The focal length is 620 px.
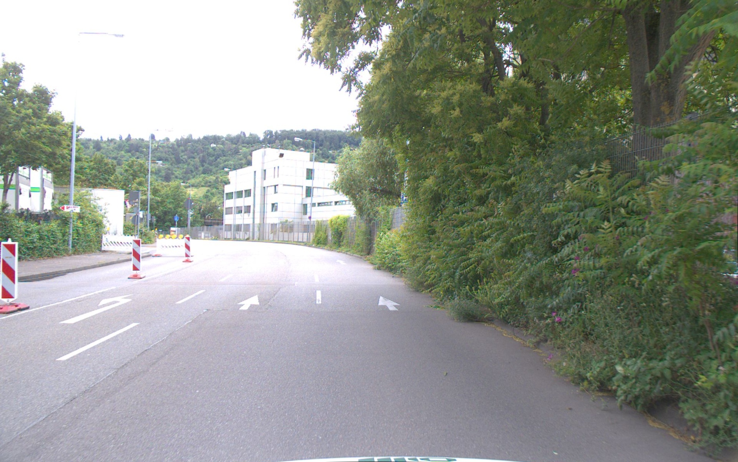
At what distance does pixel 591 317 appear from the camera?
6478mm

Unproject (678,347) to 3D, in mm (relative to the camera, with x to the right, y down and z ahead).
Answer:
(2879, 1082, 5888)

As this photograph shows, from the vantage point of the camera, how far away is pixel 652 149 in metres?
6.91

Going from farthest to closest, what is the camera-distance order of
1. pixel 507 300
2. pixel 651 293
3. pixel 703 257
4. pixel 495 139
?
pixel 495 139 > pixel 507 300 > pixel 651 293 > pixel 703 257

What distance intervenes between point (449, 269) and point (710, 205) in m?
8.58

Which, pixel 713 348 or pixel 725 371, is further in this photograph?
pixel 713 348

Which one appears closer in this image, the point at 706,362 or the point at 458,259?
the point at 706,362

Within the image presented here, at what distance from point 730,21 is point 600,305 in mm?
3108

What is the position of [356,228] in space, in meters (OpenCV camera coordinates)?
(-1.42, 0.09, 46.14)

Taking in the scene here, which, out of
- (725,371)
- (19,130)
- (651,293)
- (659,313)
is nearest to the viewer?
(725,371)

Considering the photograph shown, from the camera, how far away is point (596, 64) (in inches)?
393

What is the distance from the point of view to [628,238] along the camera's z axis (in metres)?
6.09

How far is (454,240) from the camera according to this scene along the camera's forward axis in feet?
41.1

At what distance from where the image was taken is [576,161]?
24.1 feet

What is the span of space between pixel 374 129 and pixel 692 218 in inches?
484

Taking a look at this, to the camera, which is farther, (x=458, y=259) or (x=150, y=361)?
(x=458, y=259)

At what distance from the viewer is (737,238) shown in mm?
3810

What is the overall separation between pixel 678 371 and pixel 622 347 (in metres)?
1.02

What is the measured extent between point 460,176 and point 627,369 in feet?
26.2

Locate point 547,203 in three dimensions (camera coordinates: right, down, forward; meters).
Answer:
(2.23, -0.30, 8.02)

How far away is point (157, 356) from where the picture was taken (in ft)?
26.1

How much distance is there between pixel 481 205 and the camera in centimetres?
1167

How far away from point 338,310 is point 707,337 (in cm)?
889
